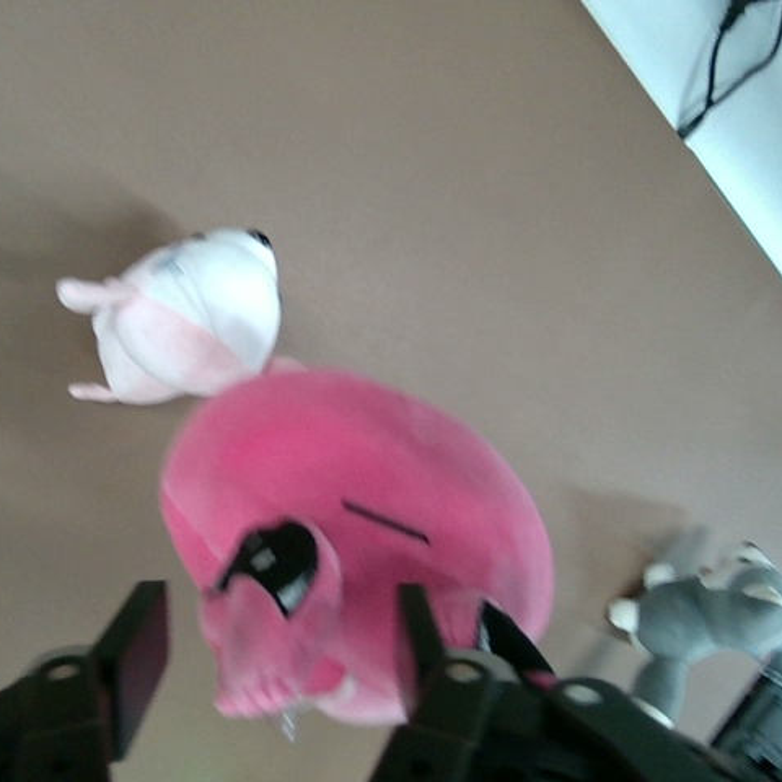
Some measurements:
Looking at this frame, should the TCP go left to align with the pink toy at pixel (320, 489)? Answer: No
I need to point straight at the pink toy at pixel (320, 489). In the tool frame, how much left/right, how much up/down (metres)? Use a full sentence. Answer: The sideways and vertical offset from the gripper's axis to the pink toy at pixel (320, 489) is 0.010 metres right and 0.032 metres up.
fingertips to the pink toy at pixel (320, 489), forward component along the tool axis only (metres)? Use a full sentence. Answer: Along the tool axis, the pink toy at pixel (320, 489) sits beyond the tool tip by 0.030 metres.
